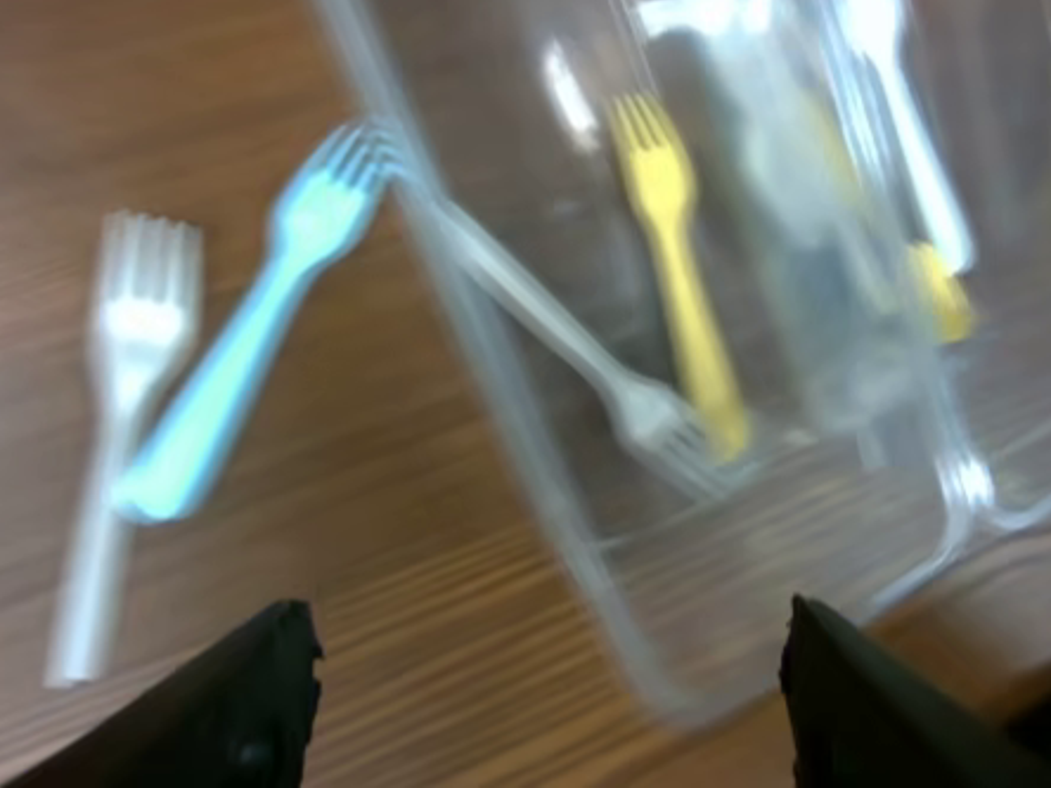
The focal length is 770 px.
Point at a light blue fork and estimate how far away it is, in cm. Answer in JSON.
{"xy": [330, 197], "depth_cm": 28.0}
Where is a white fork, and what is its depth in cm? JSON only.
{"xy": [145, 306], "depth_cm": 26.3}
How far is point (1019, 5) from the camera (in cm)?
36.8
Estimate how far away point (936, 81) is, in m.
0.358
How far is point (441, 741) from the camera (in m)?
0.316
